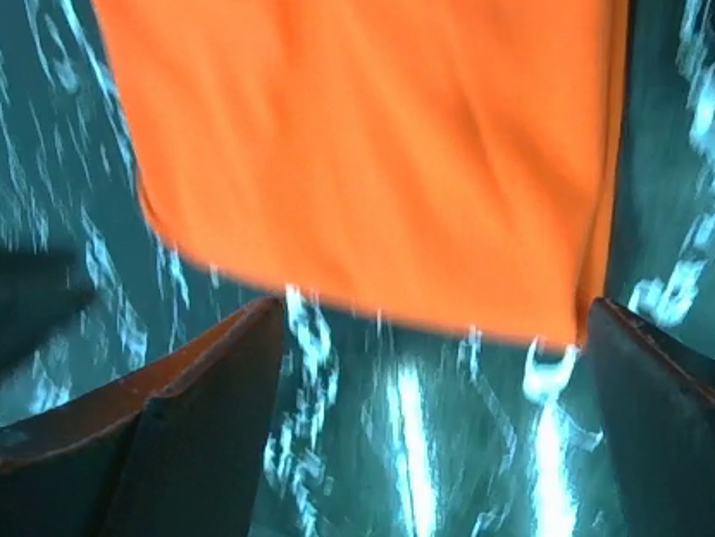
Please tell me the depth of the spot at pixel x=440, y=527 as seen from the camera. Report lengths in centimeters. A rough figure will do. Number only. 37
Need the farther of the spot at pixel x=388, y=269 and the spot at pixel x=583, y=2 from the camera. spot at pixel x=388, y=269
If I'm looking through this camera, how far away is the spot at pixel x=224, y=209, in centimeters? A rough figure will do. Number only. 31
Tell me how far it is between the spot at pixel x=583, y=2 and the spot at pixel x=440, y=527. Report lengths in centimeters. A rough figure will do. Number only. 28
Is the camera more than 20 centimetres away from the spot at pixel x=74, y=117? Yes
